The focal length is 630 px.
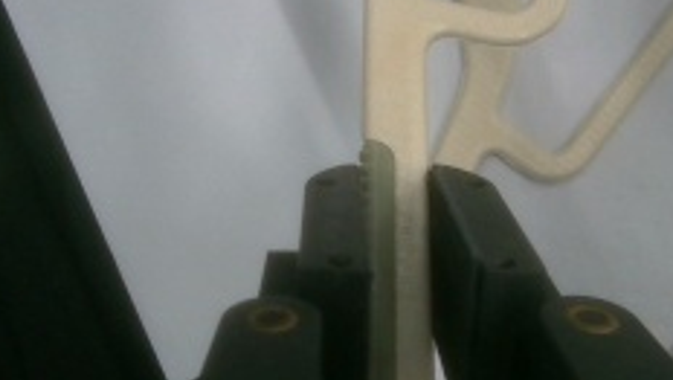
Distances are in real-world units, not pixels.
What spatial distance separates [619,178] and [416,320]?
9.7 centimetres

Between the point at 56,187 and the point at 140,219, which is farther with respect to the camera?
the point at 56,187

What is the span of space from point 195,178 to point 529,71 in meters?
0.09

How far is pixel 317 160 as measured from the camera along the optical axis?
168 mm

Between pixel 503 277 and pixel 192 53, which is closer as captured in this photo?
pixel 503 277

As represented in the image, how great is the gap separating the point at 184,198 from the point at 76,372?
0.11 m

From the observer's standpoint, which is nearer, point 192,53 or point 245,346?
point 245,346

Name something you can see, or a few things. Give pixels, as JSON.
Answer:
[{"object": "ribbed hanger bar", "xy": [398, 100]}]

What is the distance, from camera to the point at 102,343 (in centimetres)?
23.7

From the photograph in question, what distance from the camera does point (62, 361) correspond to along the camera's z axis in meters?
0.24

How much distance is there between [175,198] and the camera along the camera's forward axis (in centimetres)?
17.2

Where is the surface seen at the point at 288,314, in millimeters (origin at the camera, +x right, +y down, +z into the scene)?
(-5, 13, 69)

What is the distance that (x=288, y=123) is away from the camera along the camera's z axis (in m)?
0.17

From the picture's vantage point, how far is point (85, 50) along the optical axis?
17.6 cm

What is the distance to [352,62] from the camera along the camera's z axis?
16.9cm

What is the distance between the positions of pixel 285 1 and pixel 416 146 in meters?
0.09

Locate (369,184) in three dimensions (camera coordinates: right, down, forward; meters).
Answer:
(0.005, -0.001, 0.094)

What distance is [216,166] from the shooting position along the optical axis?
17.1 cm
